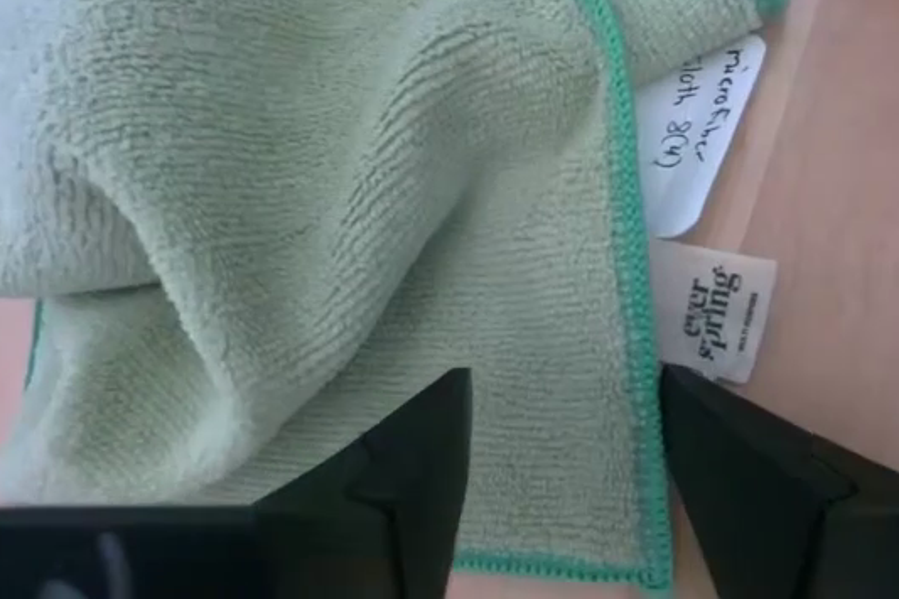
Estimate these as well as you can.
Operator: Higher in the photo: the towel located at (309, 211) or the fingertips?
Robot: The towel located at (309, 211)
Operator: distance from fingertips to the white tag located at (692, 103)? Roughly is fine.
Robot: 0.06 m
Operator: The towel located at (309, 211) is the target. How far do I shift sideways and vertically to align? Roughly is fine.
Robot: 0.06 m left / 0.03 m up
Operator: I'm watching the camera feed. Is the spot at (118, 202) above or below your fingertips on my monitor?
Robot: Above
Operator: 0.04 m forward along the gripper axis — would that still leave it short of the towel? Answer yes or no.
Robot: No
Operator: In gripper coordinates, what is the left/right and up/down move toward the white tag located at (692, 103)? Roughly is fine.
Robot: 0.02 m right / 0.06 m up
